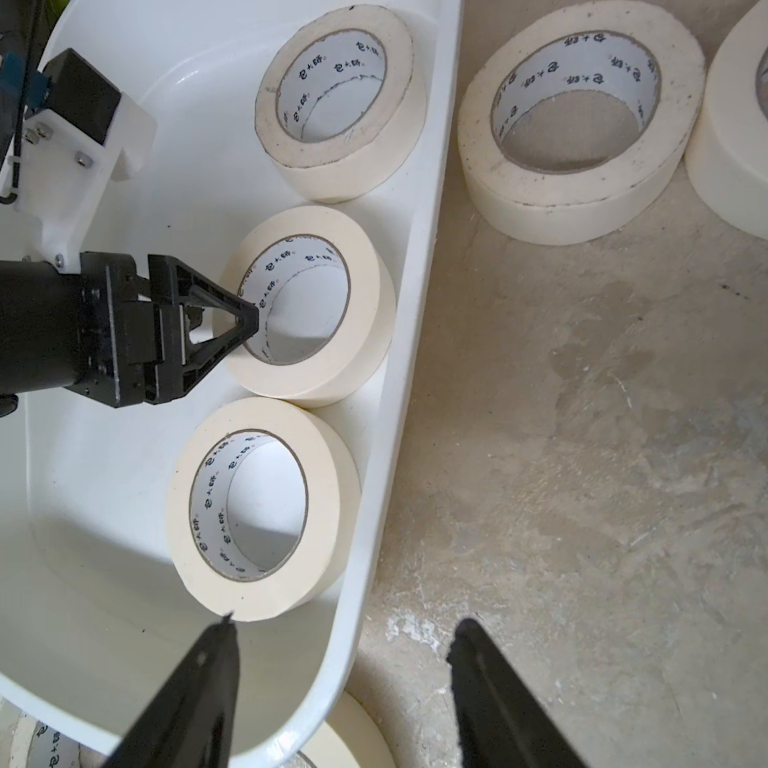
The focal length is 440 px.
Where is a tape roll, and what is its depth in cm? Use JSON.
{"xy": [614, 47], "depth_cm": 24.1}
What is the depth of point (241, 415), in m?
0.269
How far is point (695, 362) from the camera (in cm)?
22.2
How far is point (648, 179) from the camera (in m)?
0.217
